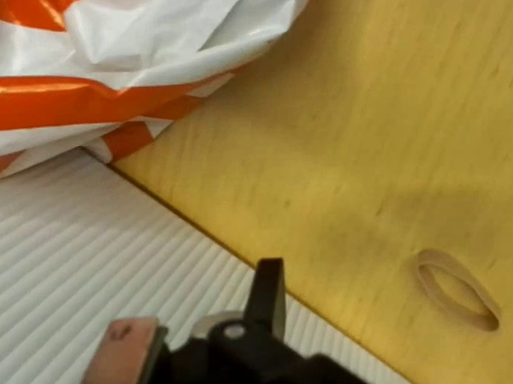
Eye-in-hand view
> Sanity check: how long is the tan strip @ (x=432, y=258) really? Use a full sentence.
End to end, the tan strip @ (x=432, y=258) spans about 61 millimeters.
> Farther one, the plastic bag @ (x=42, y=53) or the tan strip @ (x=432, y=258)? Use a full sentence.
Between the plastic bag @ (x=42, y=53) and the tan strip @ (x=432, y=258), the object deeper in the scene is the tan strip.
> Is the tan strip @ (x=432, y=258)'s width bigger than 60 millimeters?
nope
